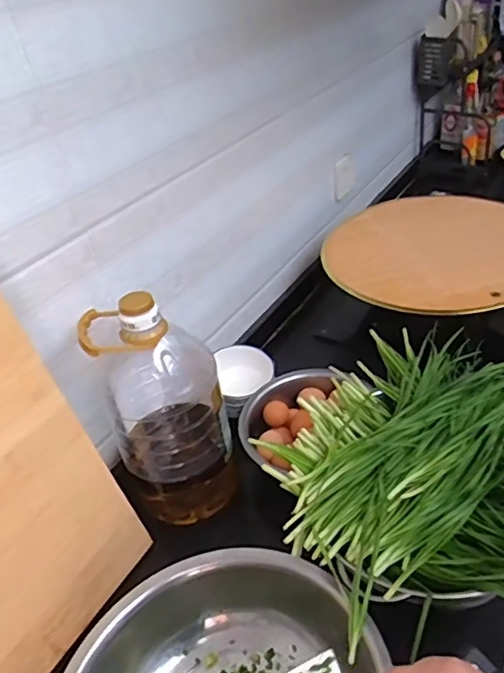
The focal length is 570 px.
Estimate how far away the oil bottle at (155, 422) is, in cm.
79.0
